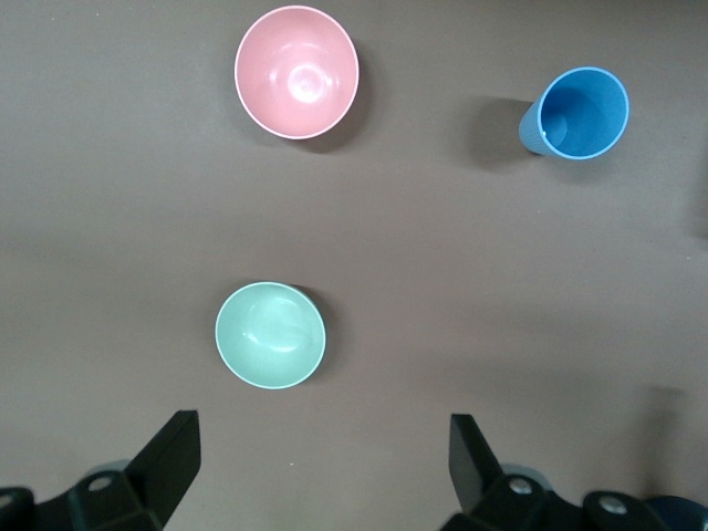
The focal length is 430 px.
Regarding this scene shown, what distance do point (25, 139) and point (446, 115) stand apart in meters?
0.532

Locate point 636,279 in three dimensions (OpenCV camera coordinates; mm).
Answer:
(343, 15, 521)

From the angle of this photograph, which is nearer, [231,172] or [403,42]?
[403,42]

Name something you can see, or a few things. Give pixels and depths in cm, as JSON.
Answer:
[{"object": "green bowl", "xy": [270, 335], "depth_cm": 56.3}]

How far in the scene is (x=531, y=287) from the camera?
0.532 metres

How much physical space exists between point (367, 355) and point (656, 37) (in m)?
0.500

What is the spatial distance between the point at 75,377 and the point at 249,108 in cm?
45.2

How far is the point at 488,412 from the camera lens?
565mm

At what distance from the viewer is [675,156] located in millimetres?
493

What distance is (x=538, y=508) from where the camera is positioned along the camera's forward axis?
0.097 metres

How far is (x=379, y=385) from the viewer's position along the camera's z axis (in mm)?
570

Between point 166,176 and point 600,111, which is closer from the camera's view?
point 600,111

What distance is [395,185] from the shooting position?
20.56 inches

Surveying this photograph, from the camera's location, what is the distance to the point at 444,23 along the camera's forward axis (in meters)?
0.486

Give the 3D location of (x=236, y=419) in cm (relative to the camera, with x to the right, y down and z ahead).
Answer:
(-16.8, 21.3, 59.5)

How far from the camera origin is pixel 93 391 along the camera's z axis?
1.977 ft

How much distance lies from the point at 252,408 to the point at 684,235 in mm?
591

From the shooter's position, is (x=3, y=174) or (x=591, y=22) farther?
(x=3, y=174)
